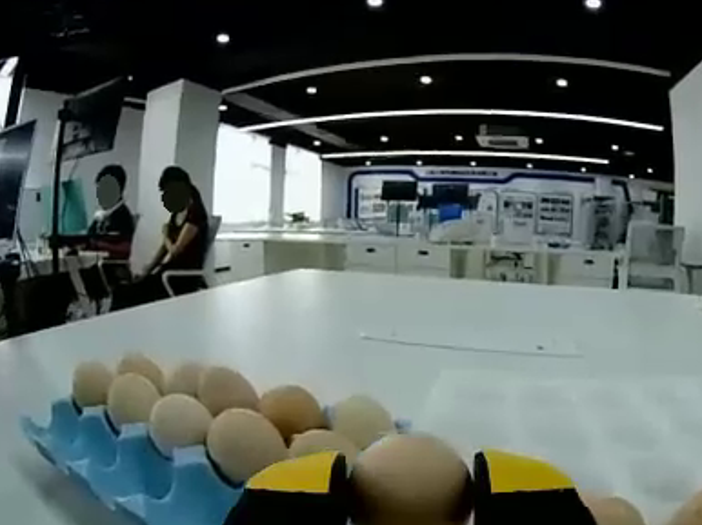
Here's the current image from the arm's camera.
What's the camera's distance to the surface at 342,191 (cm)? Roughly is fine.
644 centimeters or so.
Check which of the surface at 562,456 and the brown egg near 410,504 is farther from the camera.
Probably the surface at 562,456.
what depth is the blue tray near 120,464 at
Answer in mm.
The depth is 163 millimeters.
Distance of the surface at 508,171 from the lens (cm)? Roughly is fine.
It's 567 centimeters away.
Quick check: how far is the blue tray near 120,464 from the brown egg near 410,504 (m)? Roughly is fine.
0.17 meters
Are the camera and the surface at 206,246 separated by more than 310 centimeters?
no
